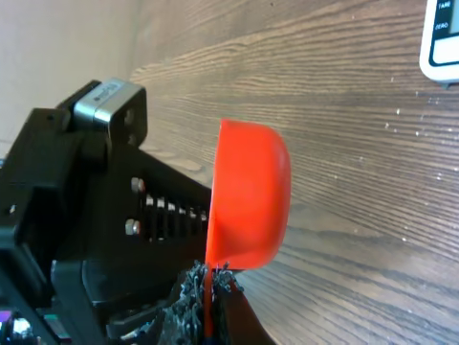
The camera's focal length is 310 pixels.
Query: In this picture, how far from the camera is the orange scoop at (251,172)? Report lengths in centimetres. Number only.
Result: 10.6
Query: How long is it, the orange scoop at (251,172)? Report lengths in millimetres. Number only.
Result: 54
